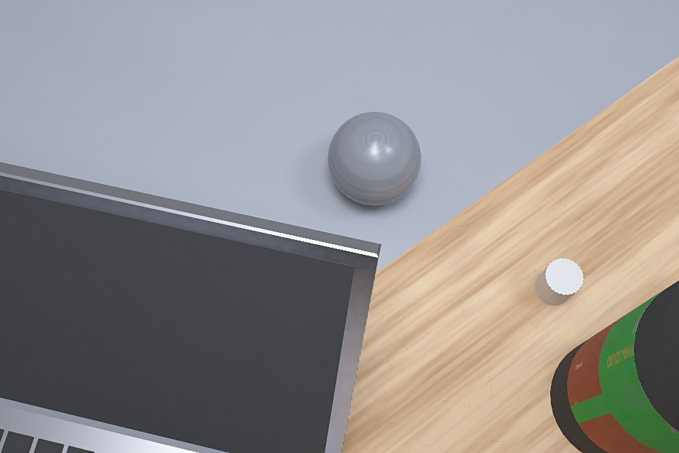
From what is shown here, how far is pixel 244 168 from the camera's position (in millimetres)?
541

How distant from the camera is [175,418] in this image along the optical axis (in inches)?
17.53

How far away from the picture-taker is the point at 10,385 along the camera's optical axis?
0.46 meters

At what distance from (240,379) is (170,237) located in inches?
3.92

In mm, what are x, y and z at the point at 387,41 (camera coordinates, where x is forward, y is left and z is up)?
(572, -35, 134)

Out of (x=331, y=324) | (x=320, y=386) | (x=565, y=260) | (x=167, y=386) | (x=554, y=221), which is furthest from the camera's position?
(x=554, y=221)

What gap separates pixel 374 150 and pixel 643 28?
24.2 centimetres

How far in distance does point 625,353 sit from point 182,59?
368 mm

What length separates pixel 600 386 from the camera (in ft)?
1.29

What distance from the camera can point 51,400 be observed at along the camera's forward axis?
46.1 centimetres

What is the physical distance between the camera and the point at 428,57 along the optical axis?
56.8 centimetres

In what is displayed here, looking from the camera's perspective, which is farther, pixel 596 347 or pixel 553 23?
pixel 553 23

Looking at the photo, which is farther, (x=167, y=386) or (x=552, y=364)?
(x=552, y=364)

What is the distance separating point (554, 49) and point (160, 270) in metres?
0.35

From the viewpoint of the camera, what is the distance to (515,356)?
497mm

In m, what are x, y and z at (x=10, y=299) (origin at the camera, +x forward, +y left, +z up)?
(0.398, 0.166, -0.037)

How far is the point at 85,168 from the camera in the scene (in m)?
0.54
